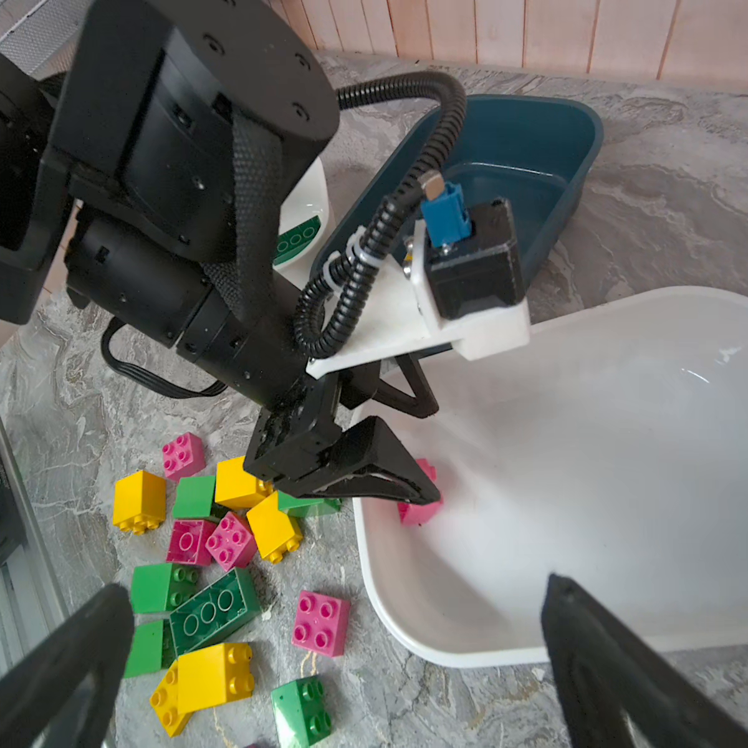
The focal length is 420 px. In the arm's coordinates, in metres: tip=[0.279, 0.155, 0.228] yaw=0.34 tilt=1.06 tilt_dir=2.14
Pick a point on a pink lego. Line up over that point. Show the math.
Pink lego: at (320, 624)
Where the gripper would land: (452, 627)
Error right in the image ≈ -0.086 m
Error up in the image ≈ 0.003 m
Image right, in the arm's axes = (cos(yaw), sin(yaw)) = (cos(0.34), sin(0.34)) = (0.943, 0.333)
Image up, in the arm's axes = (-sin(yaw), cos(yaw)) = (-0.333, 0.943)
Move = error right × image right + error up × image up = -0.086 × (0.943, 0.333) + 0.003 × (-0.333, 0.943) = (-0.082, -0.026) m
Goal = tip + move = (0.279, 0.155) + (-0.082, -0.026) = (0.197, 0.129) m
Distance to move = √((-0.082)² + (-0.026)²) = 0.086 m
Lined up already (within 0.02 m)? 0.086 ≥ 0.02, so no
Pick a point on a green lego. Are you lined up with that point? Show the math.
Green lego: at (303, 720)
Where the gripper would land: (452, 627)
Error right in the image ≈ -0.091 m
Error up in the image ≈ -0.044 m
Image right, in the arm's axes = (cos(yaw), sin(yaw)) = (cos(0.34), sin(0.34)) = (0.943, 0.333)
Image up, in the arm's axes = (-sin(yaw), cos(yaw)) = (-0.333, 0.943)
Move = error right × image right + error up × image up = -0.091 × (0.943, 0.333) + (-0.044) × (-0.333, 0.943) = (-0.071, -0.072) m
Goal = tip + move = (0.279, 0.155) + (-0.071, -0.072) = (0.208, 0.083) m
Distance to move = √((-0.071)² + (-0.072)²) = 0.101 m
Lined up (within 0.02 m)? 0.101 ≥ 0.02, so no
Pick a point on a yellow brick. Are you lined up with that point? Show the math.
Yellow brick: at (216, 671)
Where the gripper would land: (452, 627)
Error right in the image ≈ -0.155 m
Error up in the image ≈ -0.022 m
Image right, in the arm's axes = (cos(yaw), sin(yaw)) = (cos(0.34), sin(0.34)) = (0.943, 0.333)
Image up, in the arm's axes = (-sin(yaw), cos(yaw)) = (-0.333, 0.943)
Move = error right × image right + error up × image up = -0.155 × (0.943, 0.333) + (-0.022) × (-0.333, 0.943) = (-0.139, -0.072) m
Goal = tip + move = (0.279, 0.155) + (-0.139, -0.072) = (0.140, 0.083) m
Distance to move = √((-0.139)² + (-0.072)²) = 0.157 m
Lined up (within 0.02 m)? 0.157 ≥ 0.02, so no
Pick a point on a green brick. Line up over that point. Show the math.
Green brick: at (224, 606)
Where the gripper would land: (452, 627)
Error right in the image ≈ -0.163 m
Error up in the image ≈ 0.015 m
Image right, in the arm's axes = (cos(yaw), sin(yaw)) = (cos(0.34), sin(0.34)) = (0.943, 0.333)
Image up, in the arm's axes = (-sin(yaw), cos(yaw)) = (-0.333, 0.943)
Move = error right × image right + error up × image up = -0.163 × (0.943, 0.333) + 0.015 × (-0.333, 0.943) = (-0.159, -0.040) m
Goal = tip + move = (0.279, 0.155) + (-0.159, -0.040) = (0.120, 0.115) m
Distance to move = √((-0.159)² + (-0.040)²) = 0.164 m
Lined up already (within 0.02 m)? 0.164 ≥ 0.02, so no
